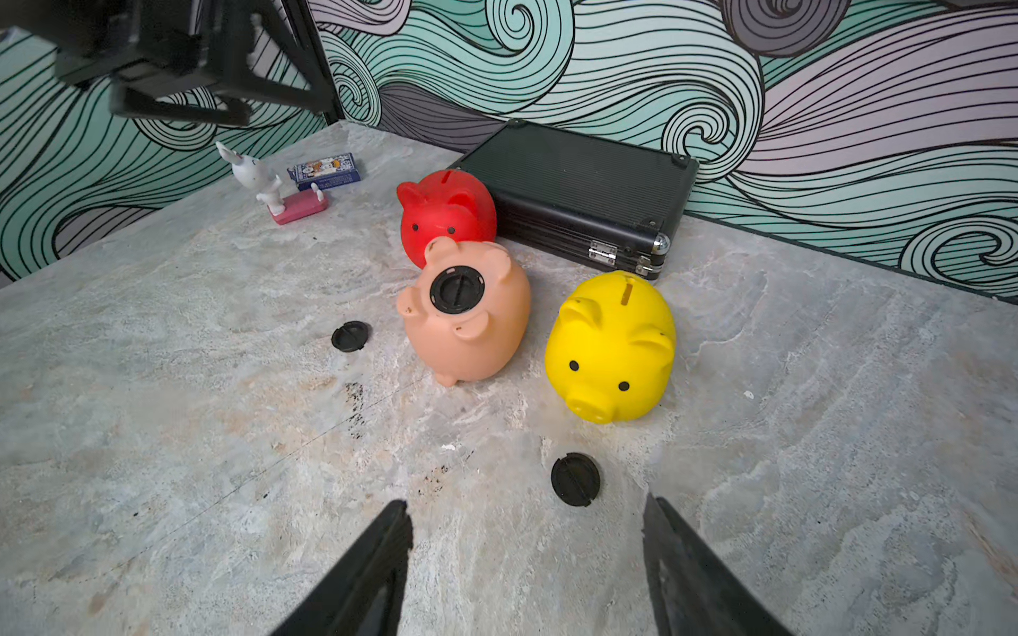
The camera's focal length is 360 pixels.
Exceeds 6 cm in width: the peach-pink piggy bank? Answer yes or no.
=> yes
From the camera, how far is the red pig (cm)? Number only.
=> 35.5
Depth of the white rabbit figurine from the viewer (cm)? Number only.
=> 44.7
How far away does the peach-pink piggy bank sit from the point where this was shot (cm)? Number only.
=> 27.5
